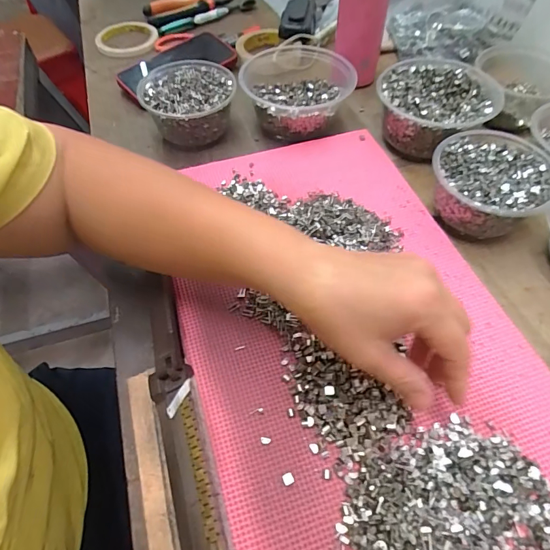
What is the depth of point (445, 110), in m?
0.44
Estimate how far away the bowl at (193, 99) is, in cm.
49.4
